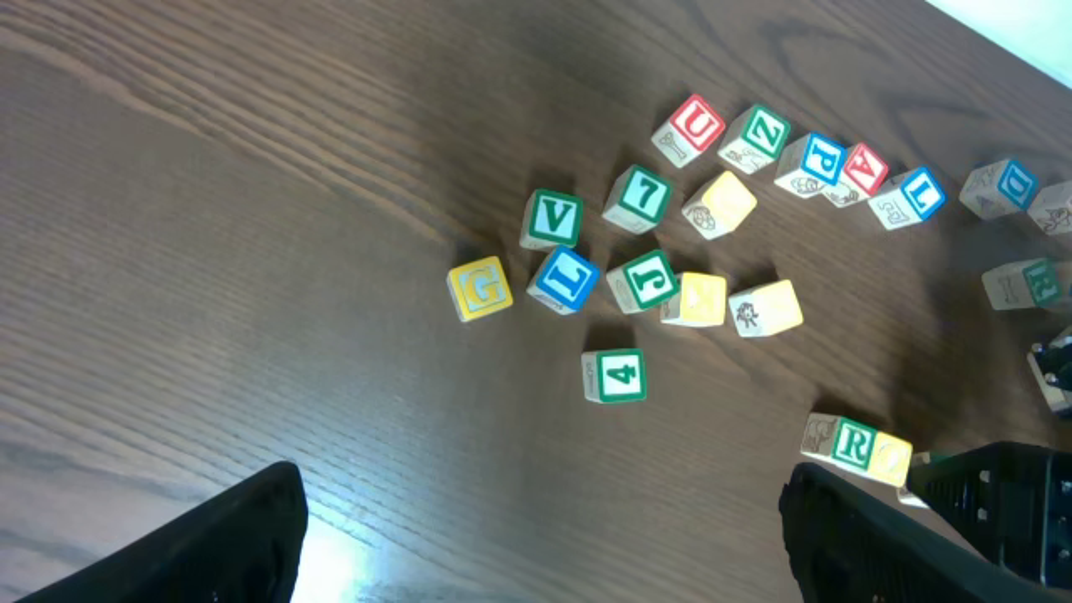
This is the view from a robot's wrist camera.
Question: open gripper how much for the yellow cube at 478,285, in m?
Answer: 0.031 m.

Question: Find the depth of the yellow cube at 478,285. I need it in m.
Answer: 0.311 m.

Question: More than 0.02 m wide: is that true of the blue-lettered cube at 566,275? Return a boolean.
Answer: True

Question: How far should the jaws open to grab the block at 694,126, in m?
Answer: 0.041 m.

Question: How far apart are the block at 694,126 and the blue-lettered cube at 566,275 in real space, point to point, in m?
Answer: 0.132 m.

